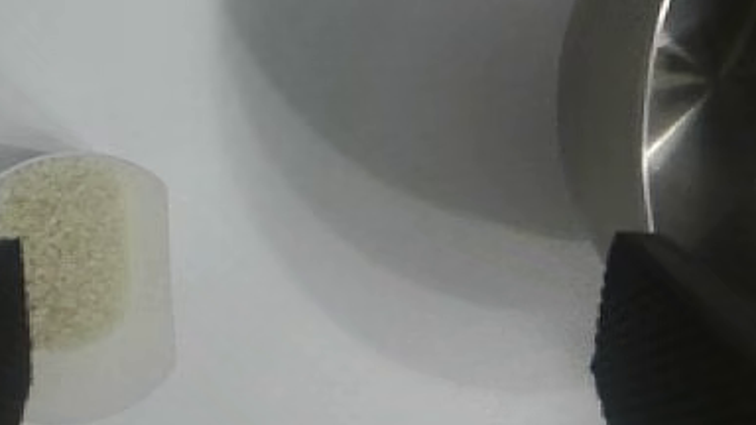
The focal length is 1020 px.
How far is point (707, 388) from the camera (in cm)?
9.5
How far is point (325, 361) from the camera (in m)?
0.38
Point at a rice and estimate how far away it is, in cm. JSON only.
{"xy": [67, 242], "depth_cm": 34.6}
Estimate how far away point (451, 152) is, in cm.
39.3
